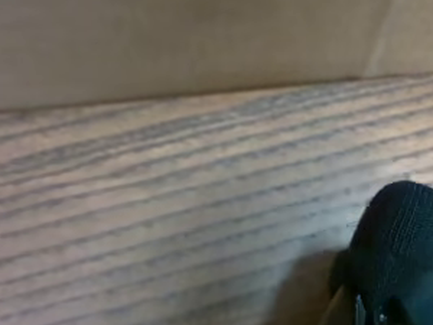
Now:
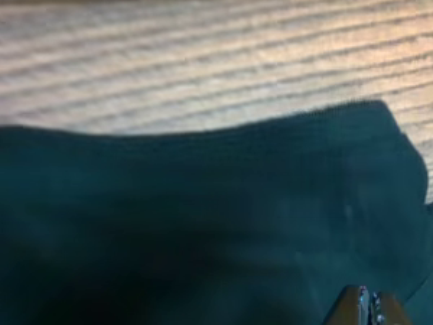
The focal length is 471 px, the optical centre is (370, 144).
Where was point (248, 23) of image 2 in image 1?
out of view
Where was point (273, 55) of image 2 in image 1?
out of view
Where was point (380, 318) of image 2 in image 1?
on the gripper
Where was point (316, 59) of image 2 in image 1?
out of view
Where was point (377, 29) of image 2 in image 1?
out of view
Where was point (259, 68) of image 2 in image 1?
out of view
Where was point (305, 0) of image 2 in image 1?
out of view
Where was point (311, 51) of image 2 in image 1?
out of view
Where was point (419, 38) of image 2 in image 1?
out of view
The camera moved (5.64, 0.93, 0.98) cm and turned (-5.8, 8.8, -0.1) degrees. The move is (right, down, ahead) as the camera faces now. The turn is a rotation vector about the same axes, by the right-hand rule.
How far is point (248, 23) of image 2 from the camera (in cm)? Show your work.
In image 1: out of view, so can't triangulate
Depth by eye ≈ 19.4 cm
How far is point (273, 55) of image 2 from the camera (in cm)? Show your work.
In image 1: out of view, so can't triangulate
Depth by eye ≈ 19.3 cm
